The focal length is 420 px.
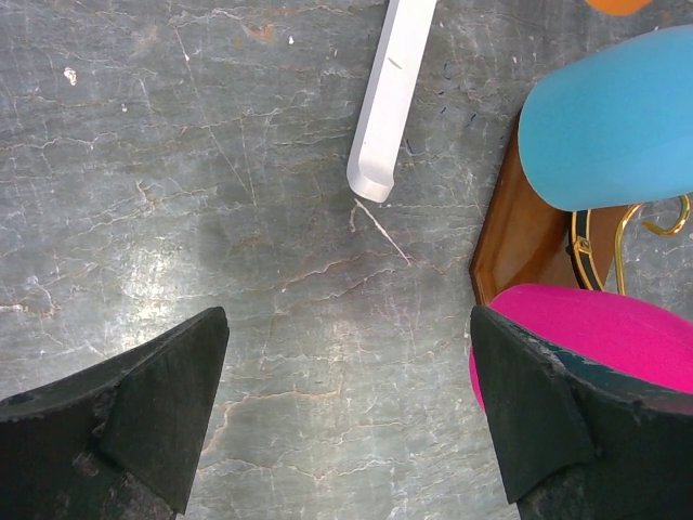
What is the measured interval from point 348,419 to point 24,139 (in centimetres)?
29.0

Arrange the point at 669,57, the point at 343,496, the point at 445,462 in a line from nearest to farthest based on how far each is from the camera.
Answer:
the point at 669,57, the point at 343,496, the point at 445,462

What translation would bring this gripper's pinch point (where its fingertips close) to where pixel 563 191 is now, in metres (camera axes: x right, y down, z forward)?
(0.112, -0.055, 0.069)

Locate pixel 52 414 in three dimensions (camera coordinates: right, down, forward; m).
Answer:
(-0.046, 0.024, 0.064)

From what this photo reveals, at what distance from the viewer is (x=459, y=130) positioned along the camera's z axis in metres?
0.34

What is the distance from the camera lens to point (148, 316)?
0.28m

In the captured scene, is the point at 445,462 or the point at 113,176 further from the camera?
the point at 445,462

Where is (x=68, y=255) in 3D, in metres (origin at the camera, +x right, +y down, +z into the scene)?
(-0.181, -0.003, 0.266)

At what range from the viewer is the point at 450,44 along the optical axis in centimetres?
33.7

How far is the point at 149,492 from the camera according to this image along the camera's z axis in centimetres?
9.2

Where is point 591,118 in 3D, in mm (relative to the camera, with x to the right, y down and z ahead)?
(107, -63, 187)

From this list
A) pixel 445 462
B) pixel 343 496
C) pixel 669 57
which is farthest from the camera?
pixel 445 462

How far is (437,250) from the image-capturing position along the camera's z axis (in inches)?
13.56

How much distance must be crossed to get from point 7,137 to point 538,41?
40.3 centimetres

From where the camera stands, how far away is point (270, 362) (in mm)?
309

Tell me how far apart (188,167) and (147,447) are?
22.8 cm

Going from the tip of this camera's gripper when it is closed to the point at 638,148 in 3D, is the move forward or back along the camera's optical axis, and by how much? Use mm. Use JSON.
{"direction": "forward", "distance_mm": 27}

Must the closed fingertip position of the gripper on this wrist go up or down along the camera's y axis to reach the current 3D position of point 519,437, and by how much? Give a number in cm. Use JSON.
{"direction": "down", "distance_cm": 2.5}

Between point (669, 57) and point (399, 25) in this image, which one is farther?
point (399, 25)

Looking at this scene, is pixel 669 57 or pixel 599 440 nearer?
pixel 599 440

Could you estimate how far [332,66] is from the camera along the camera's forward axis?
1.016 feet

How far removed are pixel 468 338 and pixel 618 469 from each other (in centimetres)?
30.0

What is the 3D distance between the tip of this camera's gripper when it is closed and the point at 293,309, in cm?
16.9

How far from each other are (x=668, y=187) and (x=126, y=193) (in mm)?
301

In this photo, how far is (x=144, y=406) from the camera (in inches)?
3.56

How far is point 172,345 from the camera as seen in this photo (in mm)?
106

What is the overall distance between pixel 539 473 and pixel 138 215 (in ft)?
0.89
